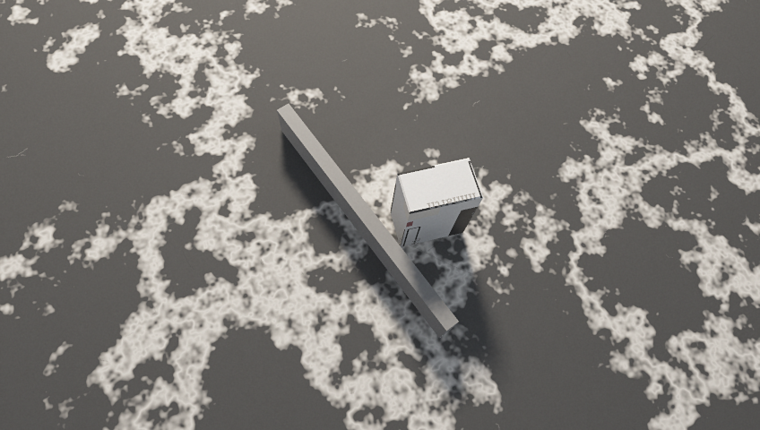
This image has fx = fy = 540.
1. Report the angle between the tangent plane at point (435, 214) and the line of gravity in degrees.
0 deg
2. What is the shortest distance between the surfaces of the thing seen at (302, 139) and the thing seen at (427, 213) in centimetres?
0.6 centimeters
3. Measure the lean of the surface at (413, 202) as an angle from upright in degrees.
89 deg
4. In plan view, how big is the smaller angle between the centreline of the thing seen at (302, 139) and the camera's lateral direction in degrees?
54 deg
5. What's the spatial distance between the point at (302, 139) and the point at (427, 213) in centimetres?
9.1 centimeters
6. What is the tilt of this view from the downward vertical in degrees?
22 deg
